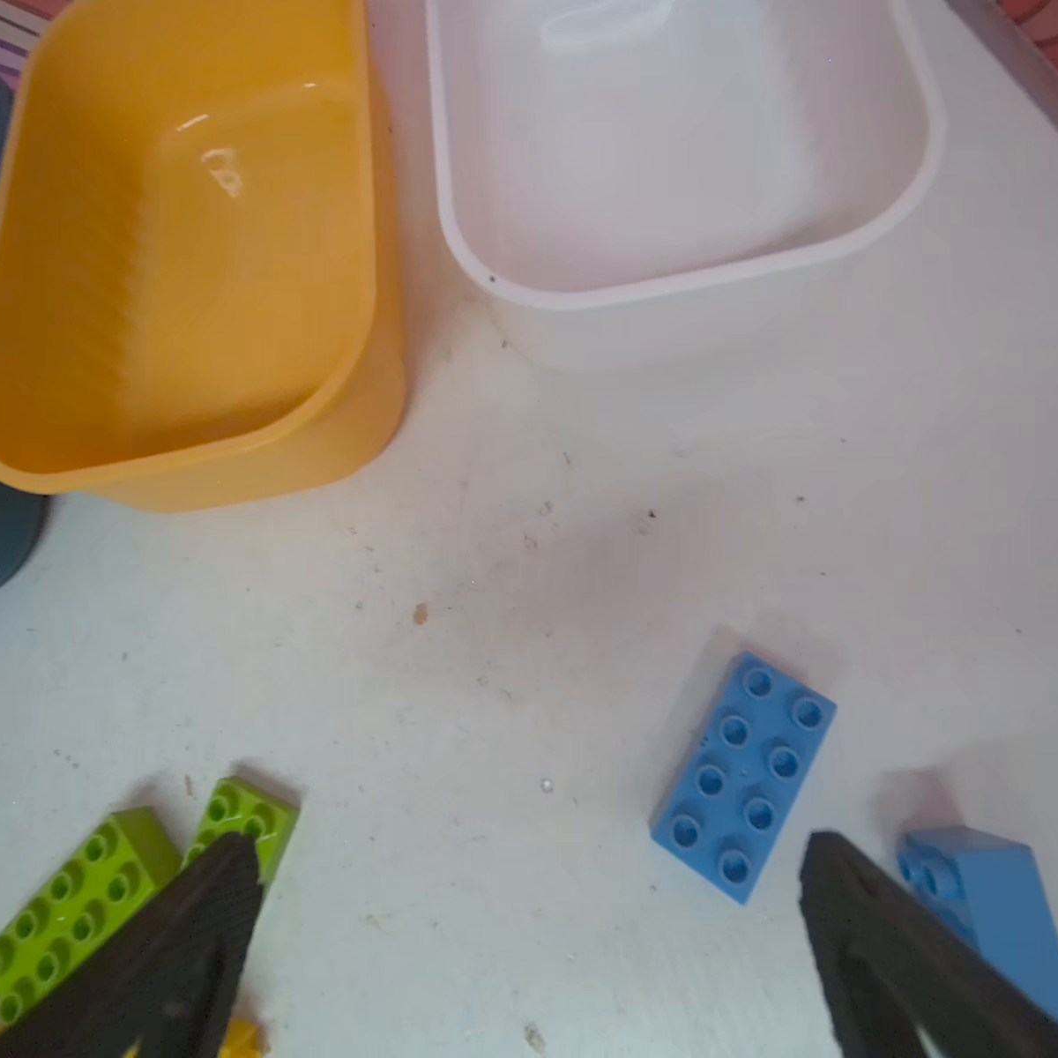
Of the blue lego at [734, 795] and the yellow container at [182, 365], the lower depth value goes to the blue lego.
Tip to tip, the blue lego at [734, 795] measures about 6cm.
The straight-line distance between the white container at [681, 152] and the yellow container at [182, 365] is 25cm.
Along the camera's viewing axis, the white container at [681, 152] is 27cm out.
